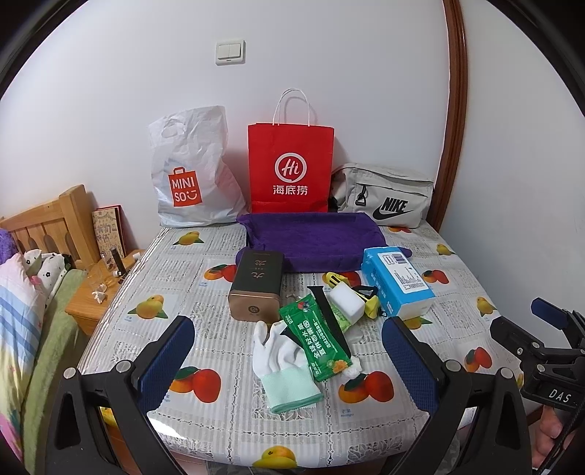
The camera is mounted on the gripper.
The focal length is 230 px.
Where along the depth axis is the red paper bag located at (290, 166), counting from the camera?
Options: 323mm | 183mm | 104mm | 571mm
571mm
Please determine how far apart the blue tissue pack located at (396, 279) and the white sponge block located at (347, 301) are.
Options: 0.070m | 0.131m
0.131m
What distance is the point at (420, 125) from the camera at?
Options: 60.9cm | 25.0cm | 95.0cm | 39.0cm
60.9cm
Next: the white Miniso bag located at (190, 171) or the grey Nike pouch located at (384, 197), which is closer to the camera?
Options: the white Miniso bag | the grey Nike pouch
the white Miniso bag
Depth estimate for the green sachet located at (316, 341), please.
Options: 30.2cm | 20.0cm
30.2cm
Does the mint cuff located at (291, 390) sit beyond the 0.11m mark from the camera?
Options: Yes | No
Yes
